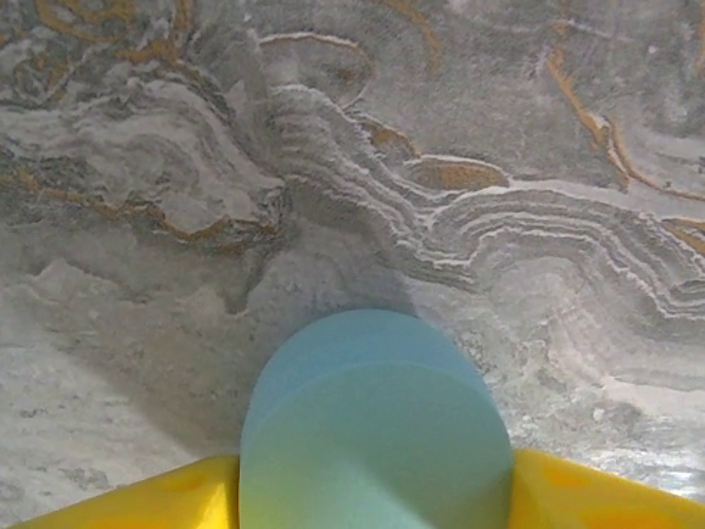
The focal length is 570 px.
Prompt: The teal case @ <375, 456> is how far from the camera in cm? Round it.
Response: 8cm

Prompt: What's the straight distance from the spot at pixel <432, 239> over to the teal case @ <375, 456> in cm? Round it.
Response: 4cm

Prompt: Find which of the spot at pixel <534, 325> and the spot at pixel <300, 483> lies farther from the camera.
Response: the spot at pixel <534, 325>

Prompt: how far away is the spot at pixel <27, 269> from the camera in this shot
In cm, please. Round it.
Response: 9cm

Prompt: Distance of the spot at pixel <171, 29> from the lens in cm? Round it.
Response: 8cm

